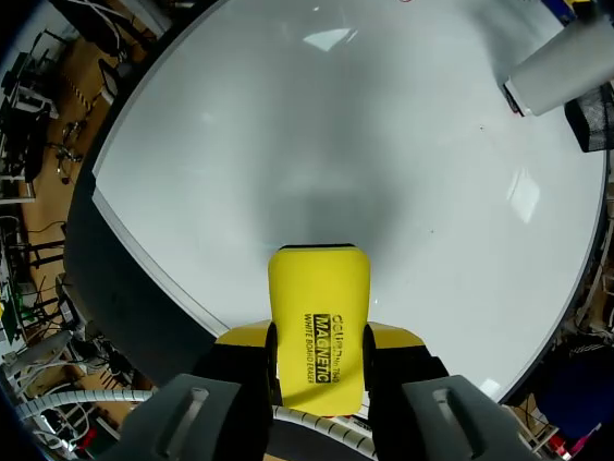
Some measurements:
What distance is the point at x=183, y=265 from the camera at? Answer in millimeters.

~169 millimetres.

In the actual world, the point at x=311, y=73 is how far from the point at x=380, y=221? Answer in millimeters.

~124 millimetres.

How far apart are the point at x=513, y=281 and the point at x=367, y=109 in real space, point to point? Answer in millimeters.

~207 millimetres.

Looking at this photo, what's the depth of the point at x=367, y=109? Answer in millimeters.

~146 millimetres.

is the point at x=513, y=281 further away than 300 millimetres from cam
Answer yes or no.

No.

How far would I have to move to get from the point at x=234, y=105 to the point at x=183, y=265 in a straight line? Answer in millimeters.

~134 millimetres.

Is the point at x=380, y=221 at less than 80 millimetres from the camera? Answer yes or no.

No.

